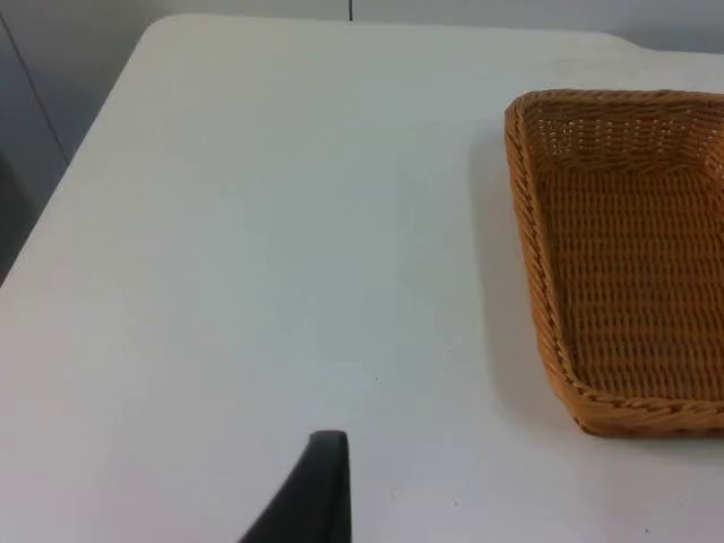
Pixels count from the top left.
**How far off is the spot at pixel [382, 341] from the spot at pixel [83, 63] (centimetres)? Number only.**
59.9

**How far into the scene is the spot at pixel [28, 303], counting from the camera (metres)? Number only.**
0.511

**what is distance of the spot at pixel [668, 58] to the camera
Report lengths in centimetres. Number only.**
72.4

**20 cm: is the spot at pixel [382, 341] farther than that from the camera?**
Yes

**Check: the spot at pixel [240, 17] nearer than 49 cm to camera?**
No

